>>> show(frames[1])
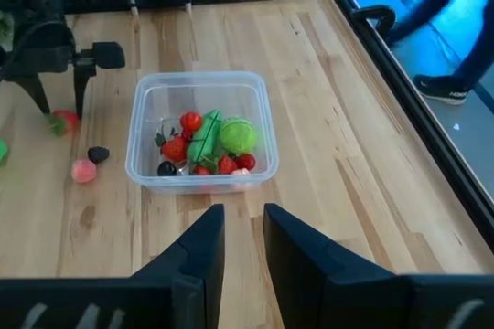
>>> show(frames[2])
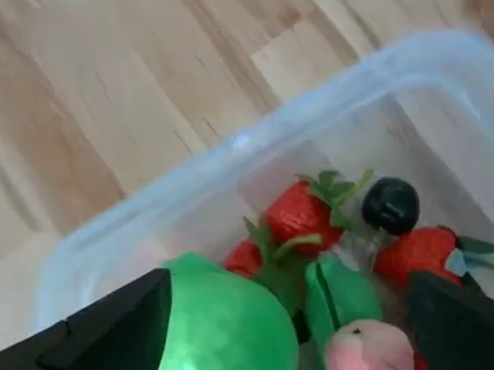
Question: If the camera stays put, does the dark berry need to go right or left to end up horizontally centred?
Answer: Left.

